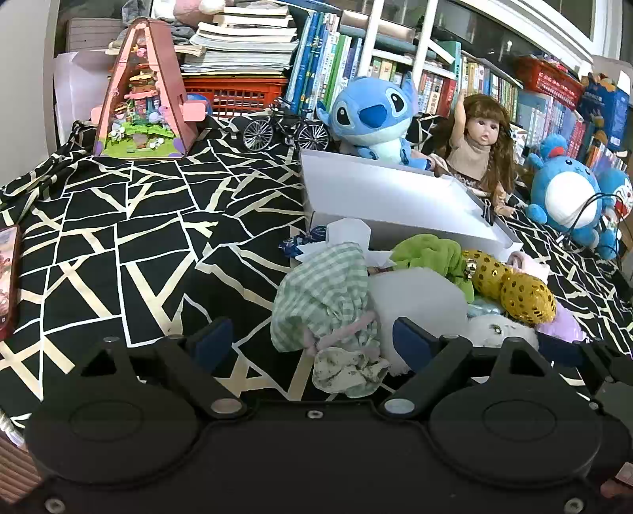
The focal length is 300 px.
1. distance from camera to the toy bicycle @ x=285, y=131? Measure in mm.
The toy bicycle @ x=285, y=131 sits about 529 mm away.
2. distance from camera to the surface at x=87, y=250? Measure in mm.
The surface at x=87, y=250 sits about 222 mm away.
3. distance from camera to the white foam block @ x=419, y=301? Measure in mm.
The white foam block @ x=419, y=301 sits about 177 mm away.
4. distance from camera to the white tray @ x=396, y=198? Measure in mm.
The white tray @ x=396, y=198 sits about 411 mm away.
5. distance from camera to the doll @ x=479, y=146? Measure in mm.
The doll @ x=479, y=146 sits about 504 mm away.
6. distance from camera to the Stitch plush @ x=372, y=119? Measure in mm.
The Stitch plush @ x=372, y=119 sits about 445 mm away.
